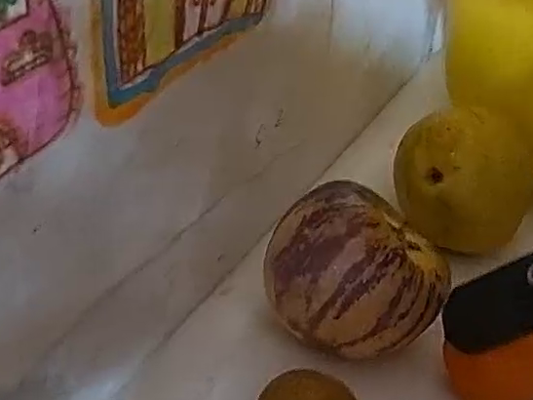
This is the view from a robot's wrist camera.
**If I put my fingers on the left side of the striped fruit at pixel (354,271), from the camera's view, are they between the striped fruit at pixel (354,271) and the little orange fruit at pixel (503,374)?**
No.

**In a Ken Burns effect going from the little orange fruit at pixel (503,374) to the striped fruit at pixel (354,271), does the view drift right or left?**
Left.

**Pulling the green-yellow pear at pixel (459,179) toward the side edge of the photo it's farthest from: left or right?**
Left.

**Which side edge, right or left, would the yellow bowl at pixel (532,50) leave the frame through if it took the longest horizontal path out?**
Left.

